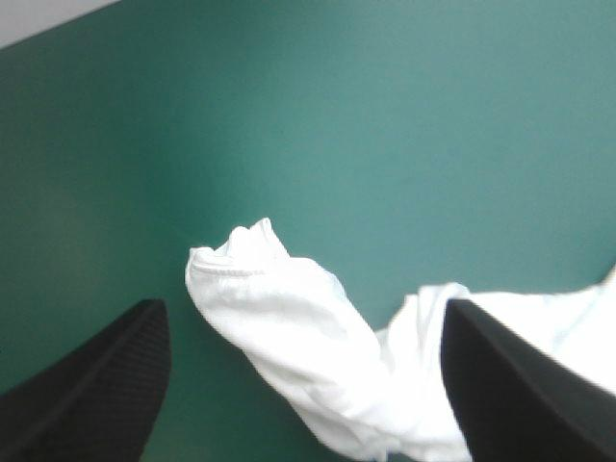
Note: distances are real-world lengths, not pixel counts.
The Euclidean distance from the spot at (180, 331) to the spot at (66, 195) measures 0.146 meters.
The image puts the spot at (180, 331) at a depth of 0.338 meters.
The spot at (585, 129) and the spot at (134, 342) are 0.355 meters apart.
